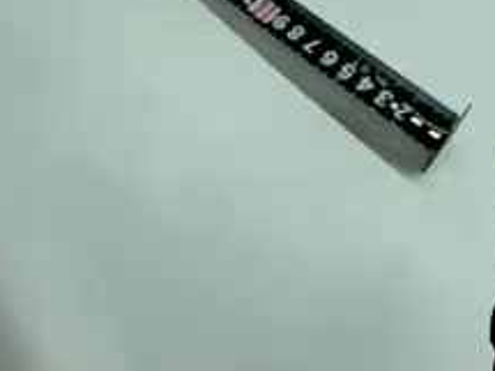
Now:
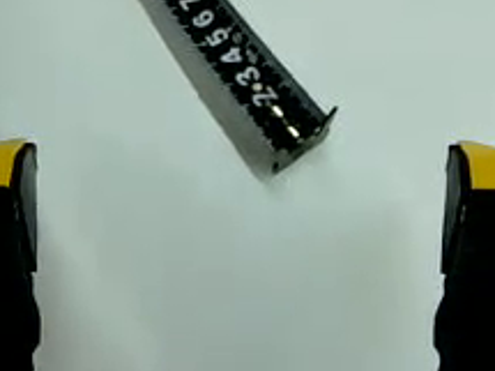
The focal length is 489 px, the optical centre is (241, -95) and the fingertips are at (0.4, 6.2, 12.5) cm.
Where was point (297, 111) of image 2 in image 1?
[433, 117]
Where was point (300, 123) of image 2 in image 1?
[438, 125]
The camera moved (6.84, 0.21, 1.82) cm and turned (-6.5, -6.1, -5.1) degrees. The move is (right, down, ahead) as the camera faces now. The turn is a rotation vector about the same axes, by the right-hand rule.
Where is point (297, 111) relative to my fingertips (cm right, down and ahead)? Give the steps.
Same point in image 1: (433, 117)
Lens distortion: too large to triangulate
Depth by eye ≈ 15.4 cm
Right of the camera ≈ 1.9 cm
Down from the camera ≈ 6.9 cm
Offset = (right, down, depth) - fingertips = (1.9, 6.9, 15.4) - (0.4, 6.2, 12.5) = (1.5, 0.7, 2.9) cm
Would closing now pinch that exact spot? no
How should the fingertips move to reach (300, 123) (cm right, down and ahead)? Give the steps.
Same point in image 1: (438, 125)
Lens distortion: too large to triangulate
Depth by eye ≈ 15.1 cm
Right of the camera ≈ 2.0 cm
Down from the camera ≈ 7.3 cm
Offset = (right, down, depth) - fingertips = (2.0, 7.3, 15.1) - (0.4, 6.2, 12.5) = (1.6, 1.1, 2.6) cm
Would closing now pinch that exact spot? no
